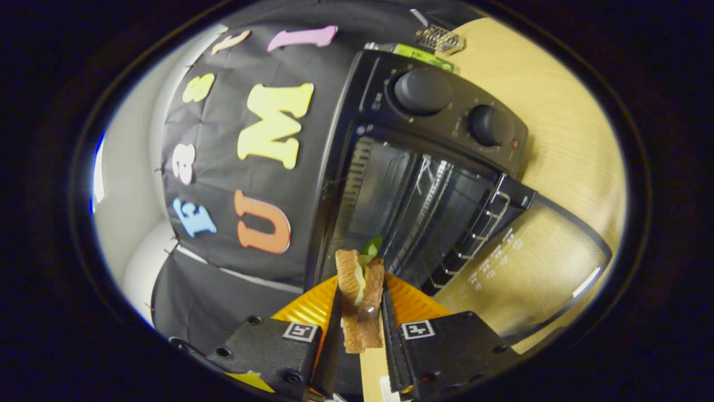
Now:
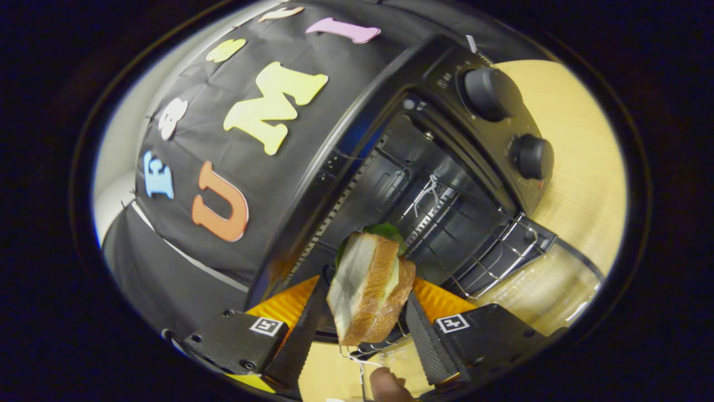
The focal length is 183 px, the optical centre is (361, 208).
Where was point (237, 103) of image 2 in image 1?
[242, 132]
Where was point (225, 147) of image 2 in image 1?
[248, 173]
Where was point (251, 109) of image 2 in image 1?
[257, 134]
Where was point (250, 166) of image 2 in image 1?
[277, 183]
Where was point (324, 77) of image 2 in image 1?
[310, 85]
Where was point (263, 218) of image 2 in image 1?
[303, 224]
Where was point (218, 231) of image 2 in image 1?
[267, 247]
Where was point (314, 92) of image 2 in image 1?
[306, 101]
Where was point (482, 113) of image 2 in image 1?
[417, 114]
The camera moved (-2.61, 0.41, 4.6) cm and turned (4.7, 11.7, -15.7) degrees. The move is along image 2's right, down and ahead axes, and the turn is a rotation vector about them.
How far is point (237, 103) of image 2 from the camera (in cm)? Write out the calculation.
Same point in image 1: (242, 132)
Lens distortion: too large to triangulate
Estimated depth ≈ 43.6 cm
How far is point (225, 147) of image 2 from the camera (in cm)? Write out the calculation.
Same point in image 1: (248, 173)
Lens distortion: too large to triangulate
Estimated depth ≈ 47.7 cm
